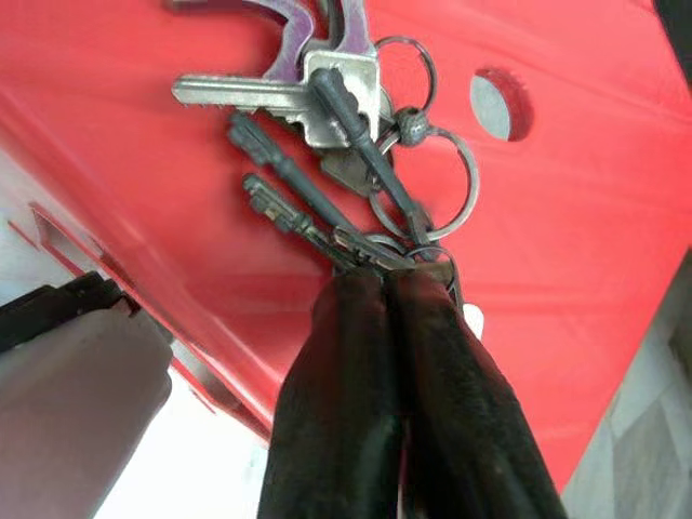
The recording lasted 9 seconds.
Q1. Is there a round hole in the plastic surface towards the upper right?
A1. Yes, there is.

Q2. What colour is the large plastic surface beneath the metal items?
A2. The plastic surface is red.

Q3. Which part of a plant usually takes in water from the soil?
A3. The roots usually take in water from the soil.

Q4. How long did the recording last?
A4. 9 seconds

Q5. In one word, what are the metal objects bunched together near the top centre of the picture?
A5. Keys

Q6. The surface at 199,448 — depth?
A6. approximately 52.0 centimetres

